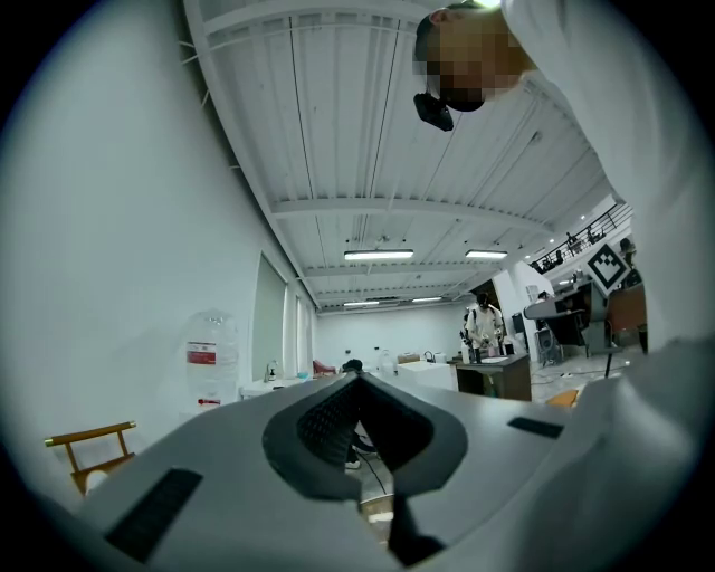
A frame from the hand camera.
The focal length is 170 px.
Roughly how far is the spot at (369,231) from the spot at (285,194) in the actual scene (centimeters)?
150.0

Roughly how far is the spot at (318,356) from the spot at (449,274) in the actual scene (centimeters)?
475.6

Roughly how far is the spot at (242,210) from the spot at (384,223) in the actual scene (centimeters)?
198.4

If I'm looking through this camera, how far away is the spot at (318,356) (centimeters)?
498.4

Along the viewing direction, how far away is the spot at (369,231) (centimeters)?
288.7

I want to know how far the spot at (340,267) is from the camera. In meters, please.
4.065

